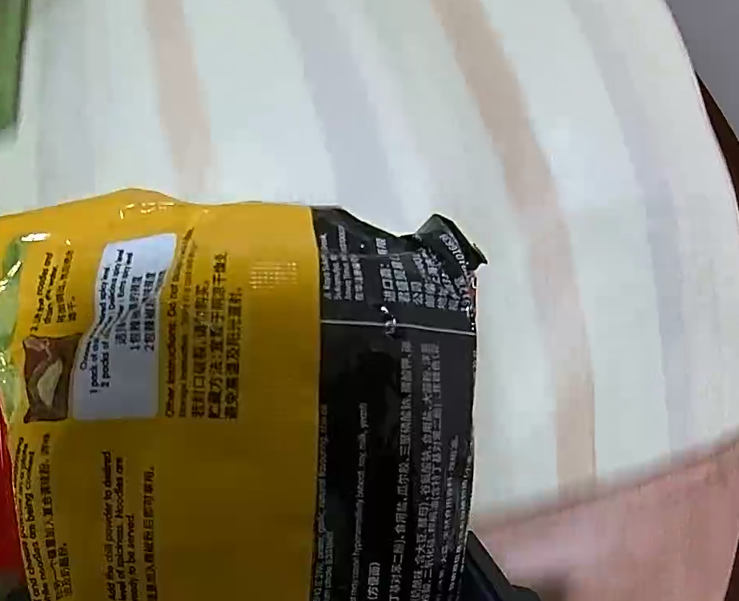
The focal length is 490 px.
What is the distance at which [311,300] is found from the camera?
0.253ft

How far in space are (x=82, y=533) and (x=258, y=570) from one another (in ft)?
0.097

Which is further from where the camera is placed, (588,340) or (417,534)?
(588,340)

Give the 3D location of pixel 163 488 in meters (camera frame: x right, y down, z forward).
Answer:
(-0.031, 0.028, 0.067)

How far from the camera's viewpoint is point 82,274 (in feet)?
0.232

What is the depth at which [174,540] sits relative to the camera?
2.61 inches

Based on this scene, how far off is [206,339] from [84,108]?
13.9cm

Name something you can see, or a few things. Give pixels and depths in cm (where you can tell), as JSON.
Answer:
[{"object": "large yellow-and-black noodle pack", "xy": [235, 469], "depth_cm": 7.1}, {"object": "striped cloth", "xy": [355, 61]}]

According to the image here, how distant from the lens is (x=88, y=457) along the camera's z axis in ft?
0.208

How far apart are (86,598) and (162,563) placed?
1.5 cm

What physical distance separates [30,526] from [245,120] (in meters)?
0.133

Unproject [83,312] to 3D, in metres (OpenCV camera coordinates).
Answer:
(-0.044, 0.000, 0.068)

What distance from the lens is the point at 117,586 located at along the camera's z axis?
0.202 feet

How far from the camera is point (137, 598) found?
6.3 cm

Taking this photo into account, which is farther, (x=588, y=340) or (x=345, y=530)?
(x=588, y=340)

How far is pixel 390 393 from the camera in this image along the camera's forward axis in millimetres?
80

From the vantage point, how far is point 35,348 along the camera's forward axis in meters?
0.066
